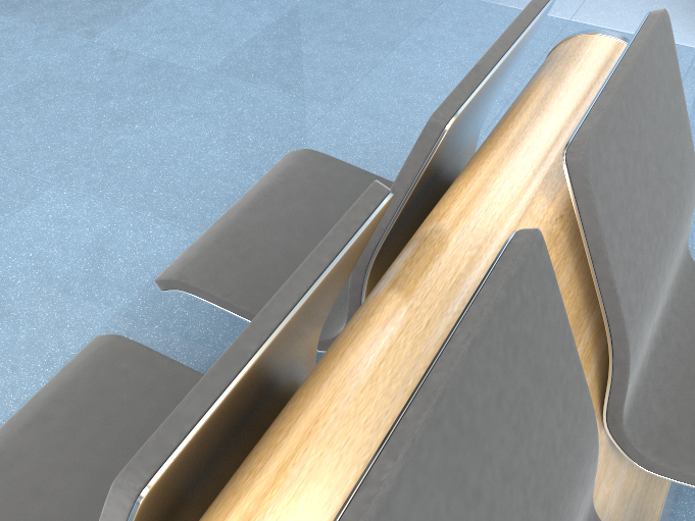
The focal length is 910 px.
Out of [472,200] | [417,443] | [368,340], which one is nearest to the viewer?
[417,443]

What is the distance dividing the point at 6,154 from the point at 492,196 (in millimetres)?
1947

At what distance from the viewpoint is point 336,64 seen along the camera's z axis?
3.17 m

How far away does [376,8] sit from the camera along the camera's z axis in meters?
3.51

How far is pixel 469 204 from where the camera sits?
4.02ft

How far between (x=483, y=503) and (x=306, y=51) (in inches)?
101

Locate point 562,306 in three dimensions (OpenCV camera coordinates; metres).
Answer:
(0.26, 0.05, 1.06)

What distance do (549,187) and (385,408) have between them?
0.48 m

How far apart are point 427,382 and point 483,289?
0.15 meters

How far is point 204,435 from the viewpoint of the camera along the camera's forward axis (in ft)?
2.84

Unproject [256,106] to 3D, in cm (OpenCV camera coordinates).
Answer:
(-29, -50, 295)

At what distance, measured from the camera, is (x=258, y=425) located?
1.23 meters

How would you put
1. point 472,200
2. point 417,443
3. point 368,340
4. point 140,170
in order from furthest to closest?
point 140,170, point 472,200, point 368,340, point 417,443

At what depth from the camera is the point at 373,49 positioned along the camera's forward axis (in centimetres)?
325

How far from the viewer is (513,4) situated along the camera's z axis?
139 inches

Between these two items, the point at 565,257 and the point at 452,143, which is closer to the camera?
the point at 565,257

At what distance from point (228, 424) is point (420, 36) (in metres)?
2.58

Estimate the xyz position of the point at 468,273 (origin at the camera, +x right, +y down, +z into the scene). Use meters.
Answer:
(0.15, 0.02, 1.11)

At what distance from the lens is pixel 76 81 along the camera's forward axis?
309 cm

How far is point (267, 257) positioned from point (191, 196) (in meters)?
0.90

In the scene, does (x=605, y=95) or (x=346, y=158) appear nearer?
(x=605, y=95)

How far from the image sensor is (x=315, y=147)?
9.08 feet

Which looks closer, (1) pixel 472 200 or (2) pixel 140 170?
(1) pixel 472 200
